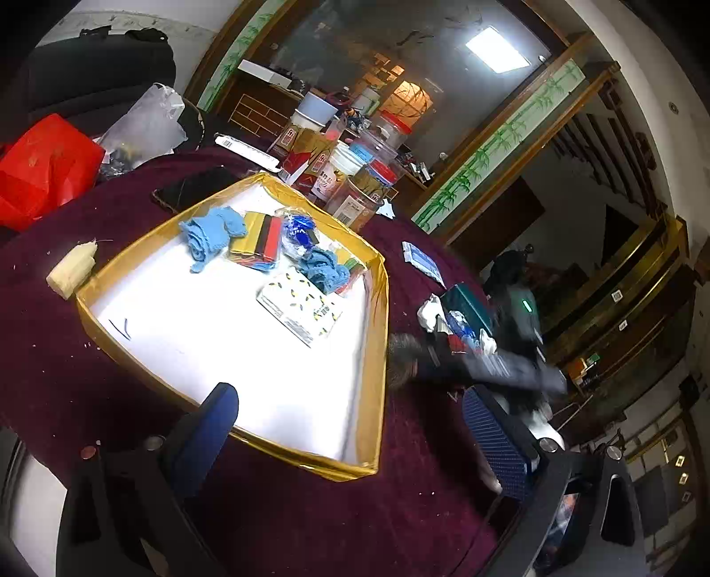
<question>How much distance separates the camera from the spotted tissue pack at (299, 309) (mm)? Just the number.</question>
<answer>248</answer>
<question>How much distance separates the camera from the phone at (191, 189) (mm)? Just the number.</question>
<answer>276</answer>
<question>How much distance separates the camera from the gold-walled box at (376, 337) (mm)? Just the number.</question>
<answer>295</answer>
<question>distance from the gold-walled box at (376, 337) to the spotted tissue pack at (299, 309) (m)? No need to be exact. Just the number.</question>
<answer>0.09</answer>
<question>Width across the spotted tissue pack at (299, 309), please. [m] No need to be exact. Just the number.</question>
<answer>0.07</answer>
